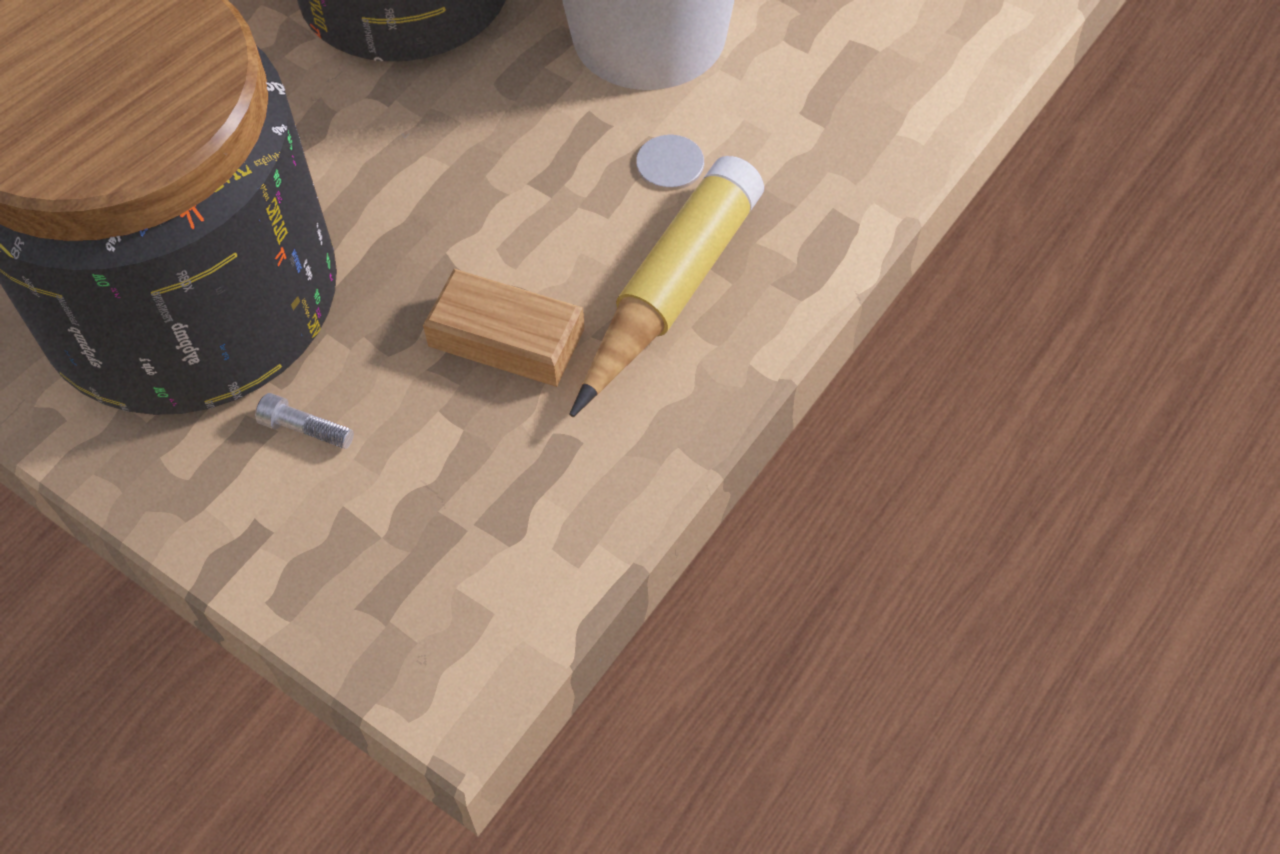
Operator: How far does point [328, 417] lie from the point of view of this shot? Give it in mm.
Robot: 444 millimetres
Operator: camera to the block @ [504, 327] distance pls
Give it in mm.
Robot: 441 millimetres
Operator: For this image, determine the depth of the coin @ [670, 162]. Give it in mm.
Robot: 487 millimetres
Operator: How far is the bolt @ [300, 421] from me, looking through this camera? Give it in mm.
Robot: 434 millimetres
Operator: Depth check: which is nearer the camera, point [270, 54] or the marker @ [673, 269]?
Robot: the marker @ [673, 269]
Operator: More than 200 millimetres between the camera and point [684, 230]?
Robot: yes
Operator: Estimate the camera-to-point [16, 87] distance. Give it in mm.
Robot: 383 millimetres
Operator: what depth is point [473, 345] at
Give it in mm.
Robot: 443 millimetres
